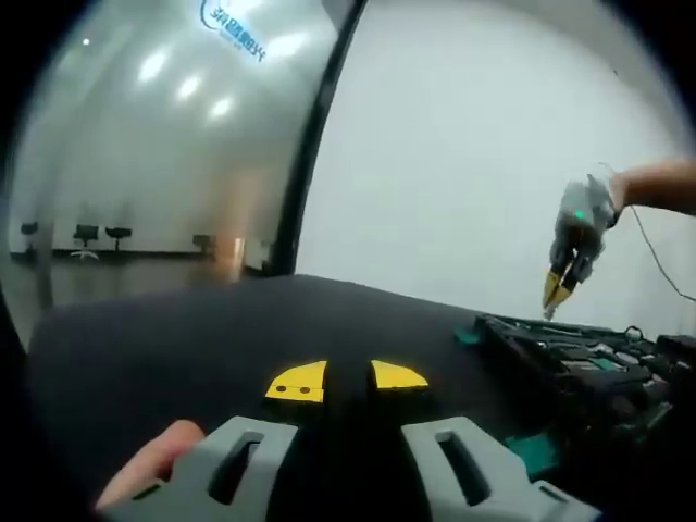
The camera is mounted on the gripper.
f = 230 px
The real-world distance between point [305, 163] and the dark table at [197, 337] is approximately 24.7 in.
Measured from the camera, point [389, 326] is 12.4 in away.
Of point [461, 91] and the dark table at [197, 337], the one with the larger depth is point [461, 91].
